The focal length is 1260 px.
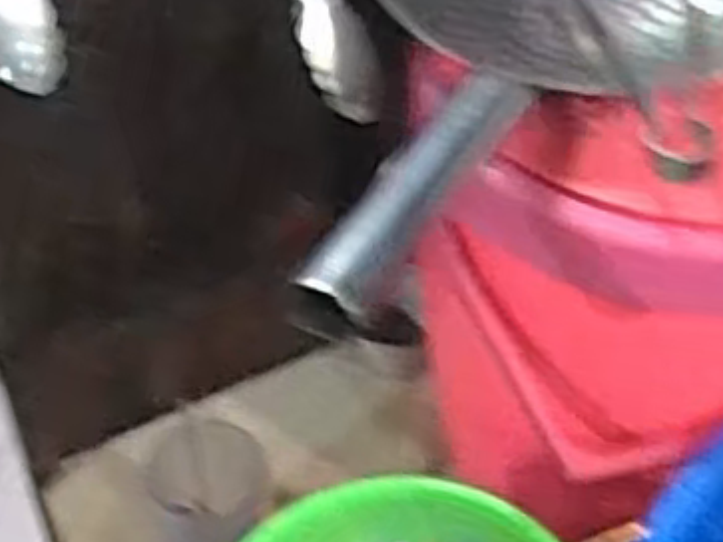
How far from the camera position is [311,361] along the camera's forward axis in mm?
1139

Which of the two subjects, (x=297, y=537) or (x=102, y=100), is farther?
(x=102, y=100)

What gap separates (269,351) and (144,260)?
18.1 centimetres

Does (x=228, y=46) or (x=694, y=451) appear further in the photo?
(x=228, y=46)

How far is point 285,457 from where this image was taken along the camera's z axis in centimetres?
112.2

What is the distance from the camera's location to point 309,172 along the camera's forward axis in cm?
99.1

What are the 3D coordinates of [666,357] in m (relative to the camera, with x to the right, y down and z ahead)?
(0.192, 0.054, 0.816)

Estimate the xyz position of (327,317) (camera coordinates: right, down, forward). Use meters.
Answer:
(-0.015, 0.019, 0.536)

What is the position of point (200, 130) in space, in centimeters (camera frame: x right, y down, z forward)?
(-12.0, -10.4, 93.0)

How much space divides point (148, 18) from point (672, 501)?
45.3 cm

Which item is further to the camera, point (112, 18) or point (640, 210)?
point (112, 18)

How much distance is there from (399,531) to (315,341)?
0.411 meters

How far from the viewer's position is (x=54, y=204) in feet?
3.028

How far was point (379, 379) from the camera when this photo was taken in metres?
1.118

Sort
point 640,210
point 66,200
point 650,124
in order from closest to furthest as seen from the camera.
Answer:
1. point 650,124
2. point 640,210
3. point 66,200

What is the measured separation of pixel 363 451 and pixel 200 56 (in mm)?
397

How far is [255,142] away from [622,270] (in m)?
0.360

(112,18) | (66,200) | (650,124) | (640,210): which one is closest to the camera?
(650,124)

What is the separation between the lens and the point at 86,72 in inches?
33.52

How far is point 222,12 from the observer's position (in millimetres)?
865

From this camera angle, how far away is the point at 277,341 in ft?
3.694

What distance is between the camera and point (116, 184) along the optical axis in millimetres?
930

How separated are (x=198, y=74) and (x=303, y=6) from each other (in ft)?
0.648
